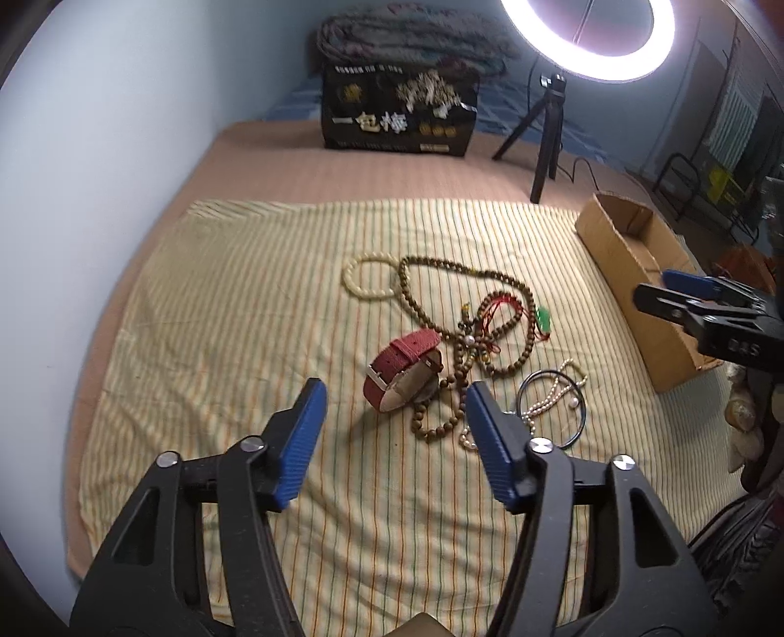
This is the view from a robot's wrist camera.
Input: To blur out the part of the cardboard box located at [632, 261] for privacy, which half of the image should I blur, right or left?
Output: right
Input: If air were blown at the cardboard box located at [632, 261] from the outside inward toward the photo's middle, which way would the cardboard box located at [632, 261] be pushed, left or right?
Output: left
